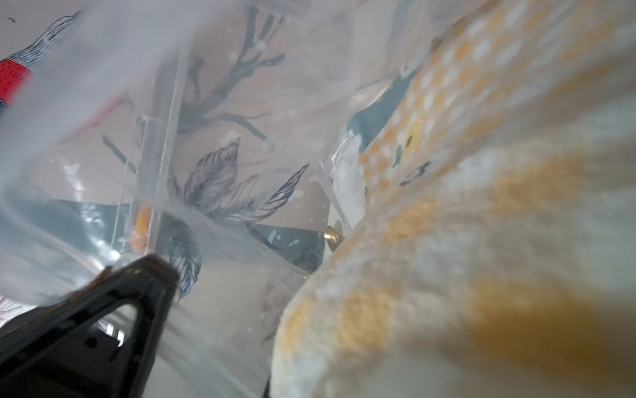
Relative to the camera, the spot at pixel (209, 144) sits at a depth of fifty-two centimetres.
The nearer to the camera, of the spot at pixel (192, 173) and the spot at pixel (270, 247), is the spot at pixel (192, 173).
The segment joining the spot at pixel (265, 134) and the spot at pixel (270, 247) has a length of twenty-three centimetres.
